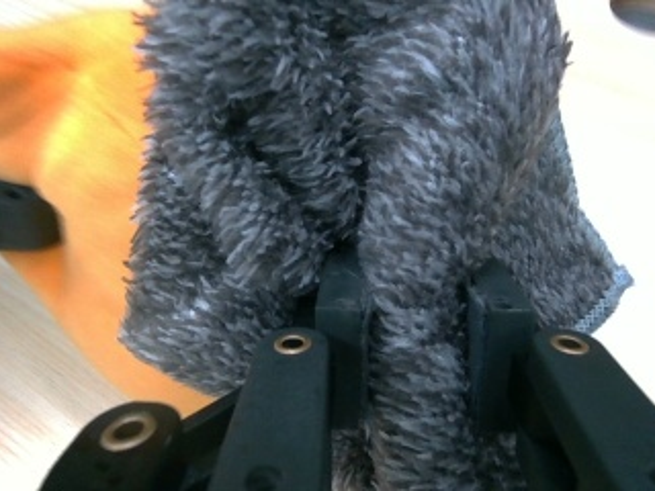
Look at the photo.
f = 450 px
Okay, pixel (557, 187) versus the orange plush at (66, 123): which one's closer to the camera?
Pixel (557, 187) sits closer.
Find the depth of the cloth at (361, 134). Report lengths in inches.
Looks like 3.0 in.
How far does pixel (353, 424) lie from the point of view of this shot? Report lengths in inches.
About 3.1 in from the camera.
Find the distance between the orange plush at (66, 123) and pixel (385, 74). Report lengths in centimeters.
Roughly 9.0 cm in a straight line.
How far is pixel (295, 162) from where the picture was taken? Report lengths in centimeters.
Looks like 7.9 cm.
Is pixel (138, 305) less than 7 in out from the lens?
Yes
